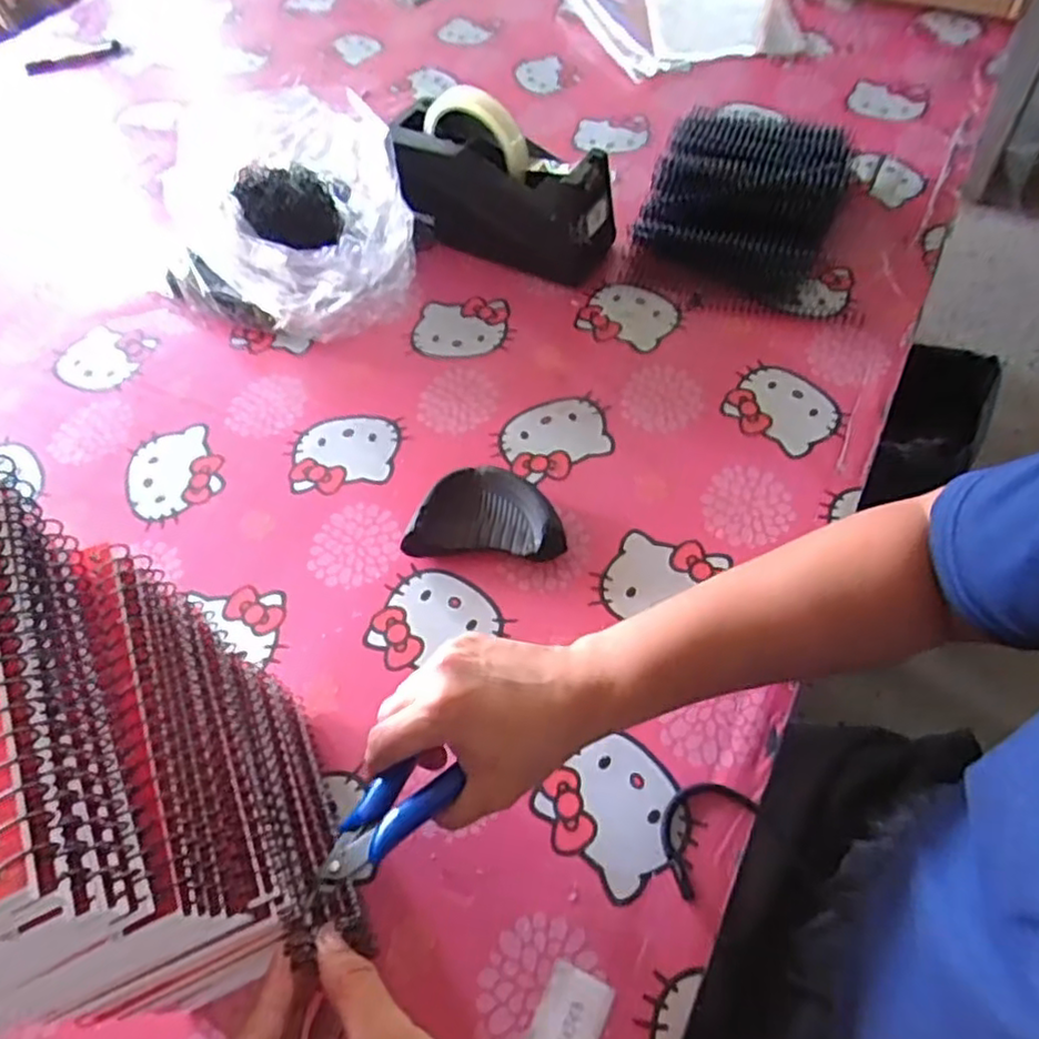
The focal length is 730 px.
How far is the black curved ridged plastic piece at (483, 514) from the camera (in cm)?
50.5
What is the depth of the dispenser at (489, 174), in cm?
63.5
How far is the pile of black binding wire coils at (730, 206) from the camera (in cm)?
66.9
